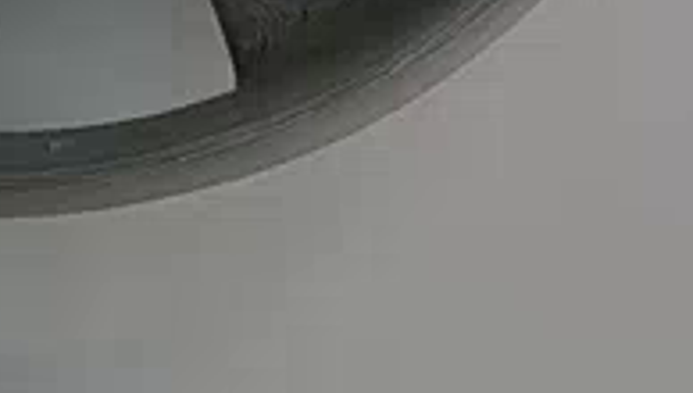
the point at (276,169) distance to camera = 23.9 centimeters
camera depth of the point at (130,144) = 12.0 centimeters
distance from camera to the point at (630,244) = 22.6 centimeters
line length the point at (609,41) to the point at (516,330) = 9.2 centimeters
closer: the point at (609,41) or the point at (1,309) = the point at (609,41)
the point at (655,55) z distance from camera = 21.9 centimeters
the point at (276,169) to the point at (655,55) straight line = 11.9 centimeters
